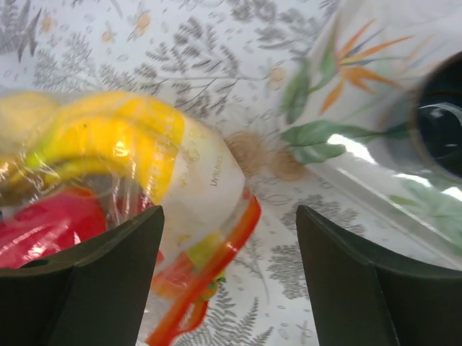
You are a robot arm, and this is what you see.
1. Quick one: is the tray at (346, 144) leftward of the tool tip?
no
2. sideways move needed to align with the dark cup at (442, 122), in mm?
139 right
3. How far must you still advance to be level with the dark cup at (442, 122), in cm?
6.4
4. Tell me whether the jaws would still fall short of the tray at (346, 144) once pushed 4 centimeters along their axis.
yes
